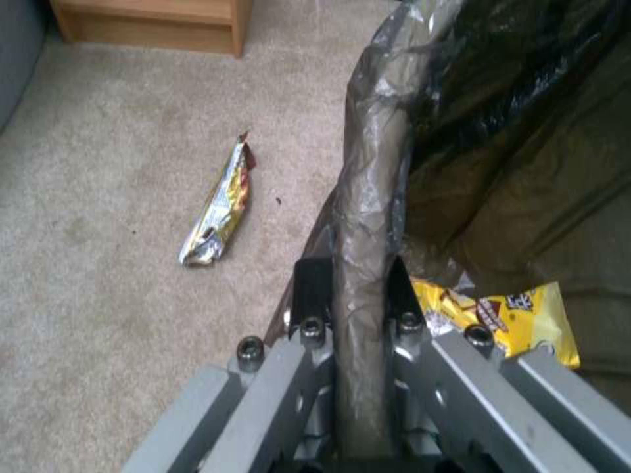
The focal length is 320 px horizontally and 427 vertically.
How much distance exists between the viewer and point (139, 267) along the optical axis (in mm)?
449

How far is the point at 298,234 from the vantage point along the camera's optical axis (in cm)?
50.0

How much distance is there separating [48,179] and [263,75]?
0.420 meters

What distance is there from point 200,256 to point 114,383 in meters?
0.153

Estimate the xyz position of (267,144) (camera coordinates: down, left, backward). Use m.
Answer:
(-0.129, 0.090, -0.601)

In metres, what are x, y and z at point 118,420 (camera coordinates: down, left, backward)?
(0.147, 0.214, -0.351)

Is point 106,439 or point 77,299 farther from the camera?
point 77,299

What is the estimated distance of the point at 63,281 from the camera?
42.7cm

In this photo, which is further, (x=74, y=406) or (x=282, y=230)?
(x=282, y=230)

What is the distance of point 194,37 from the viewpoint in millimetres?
735

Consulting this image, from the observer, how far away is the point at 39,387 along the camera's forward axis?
0.360 meters

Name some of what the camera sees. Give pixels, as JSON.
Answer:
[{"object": "trash bin", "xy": [369, 164]}]

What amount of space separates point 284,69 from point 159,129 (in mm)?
291

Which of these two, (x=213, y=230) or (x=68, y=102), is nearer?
(x=213, y=230)

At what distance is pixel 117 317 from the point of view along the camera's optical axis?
16.08 inches

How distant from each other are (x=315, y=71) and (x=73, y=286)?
0.556 meters

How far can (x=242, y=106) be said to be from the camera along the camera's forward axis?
65.5 cm

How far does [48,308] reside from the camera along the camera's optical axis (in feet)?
1.333
